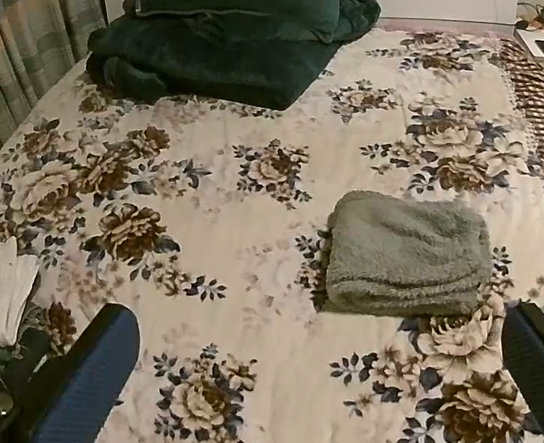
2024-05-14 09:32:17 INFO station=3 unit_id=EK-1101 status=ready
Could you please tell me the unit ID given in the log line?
The unit ID is EK-1101.
distance from camera to the floral bedspread at pixel (238,190)? Use a full sentence.
The camera is separated from the floral bedspread at pixel (238,190) by 108.2cm.
How far into the scene is the spot at pixel (28,43), counting from the camera? Use a full sentence.
Along the camera's viewing axis, the spot at pixel (28,43) is 150.3cm out.
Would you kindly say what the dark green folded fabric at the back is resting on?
It is resting on the floral bedspread.
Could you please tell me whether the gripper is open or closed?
The gripper is open.
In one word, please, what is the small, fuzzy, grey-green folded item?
Towel
40cm — is the spot at pixel (293,218) closer than that to the camera?
No
